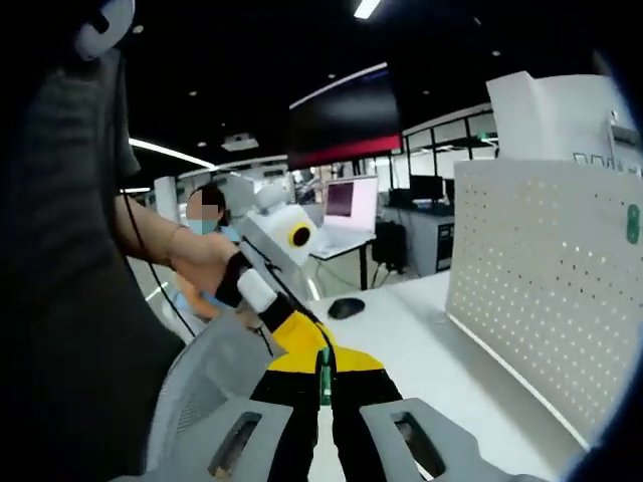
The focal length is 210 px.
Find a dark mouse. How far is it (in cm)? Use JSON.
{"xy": [343, 308], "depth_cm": 53.1}
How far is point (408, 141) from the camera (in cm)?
477.2
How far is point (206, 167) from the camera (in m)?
5.004
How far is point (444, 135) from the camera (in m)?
3.492
